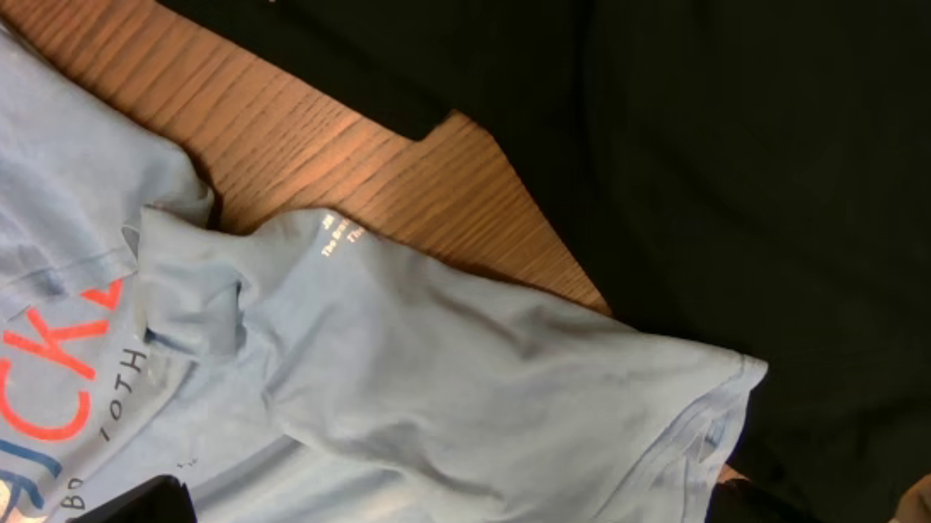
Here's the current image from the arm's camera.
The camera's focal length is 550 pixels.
Image-frame direction for moving the dark cloth seen at (749, 142) into line with the gripper: left or right?
Answer: left
If the dark cloth seen at (749, 142) stays put, which way does the light blue T-shirt seen at (446, 448) go to reach it, right or left?
Answer: right
quick one: in the image, would the light blue T-shirt seen at (446, 448) go down or up to get to the dark cloth seen at (749, 142)?
Answer: up
